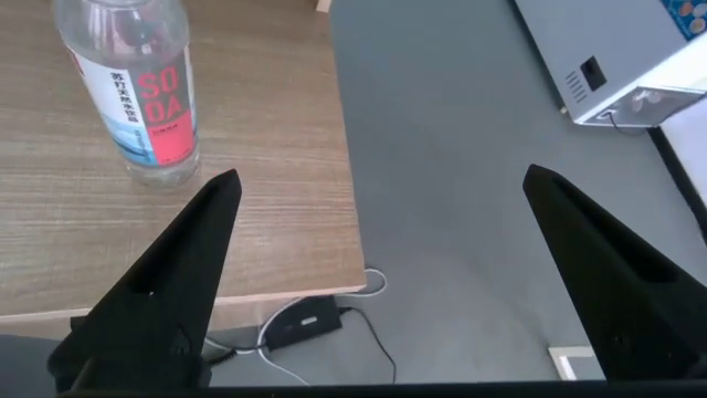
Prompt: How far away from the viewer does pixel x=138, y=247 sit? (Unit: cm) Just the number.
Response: 27.4

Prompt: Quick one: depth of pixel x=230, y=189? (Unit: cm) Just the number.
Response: 10.9

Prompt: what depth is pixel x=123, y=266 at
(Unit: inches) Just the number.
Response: 10.5

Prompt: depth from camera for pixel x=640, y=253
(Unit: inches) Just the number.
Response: 3.1

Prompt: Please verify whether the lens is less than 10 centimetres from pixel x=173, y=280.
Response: yes

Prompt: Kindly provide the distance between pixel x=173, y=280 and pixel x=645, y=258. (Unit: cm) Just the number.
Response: 10.4

